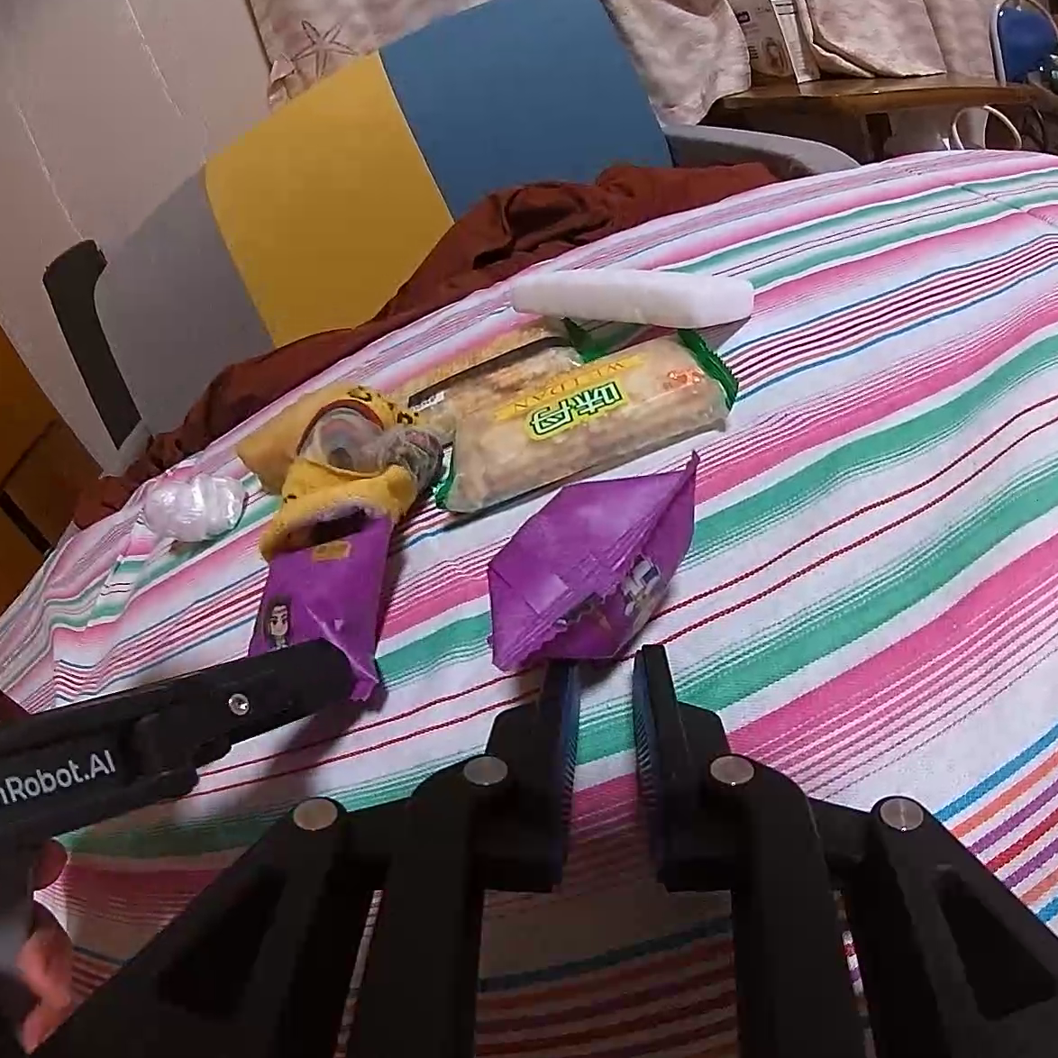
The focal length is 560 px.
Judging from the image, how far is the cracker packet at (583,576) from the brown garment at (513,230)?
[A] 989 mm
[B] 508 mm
[B] 508 mm

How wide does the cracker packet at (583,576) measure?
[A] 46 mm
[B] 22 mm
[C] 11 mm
[A] 46 mm

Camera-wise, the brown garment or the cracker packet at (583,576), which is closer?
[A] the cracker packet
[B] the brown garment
[A] the cracker packet

